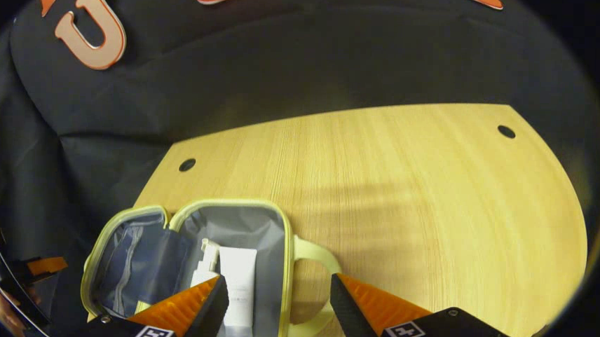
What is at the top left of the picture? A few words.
A U-shaped letter with an orange edge

please estimate depth for the wooden table at pixel (418, 191)
(in cm) Tell me briefly.
Looks like 35.5 centimetres.

The surface at (413, 174) — depth? (in cm) Tell me briefly.
Its depth is about 38.3 centimetres.

Depth check: which is nearer the camera, the surface at (250, 228) or the surface at (380, 242)? Tell me briefly.
That's the surface at (380, 242).

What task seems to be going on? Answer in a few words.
Packing or unpacking a toiletry case

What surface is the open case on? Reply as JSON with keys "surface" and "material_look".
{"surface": "tabletop", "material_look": "light wood"}

Please tell me the depth of the surface at (227, 251) as seen from the camera. (in cm) Tell me briefly.
About 31.5 centimetres from the camera.

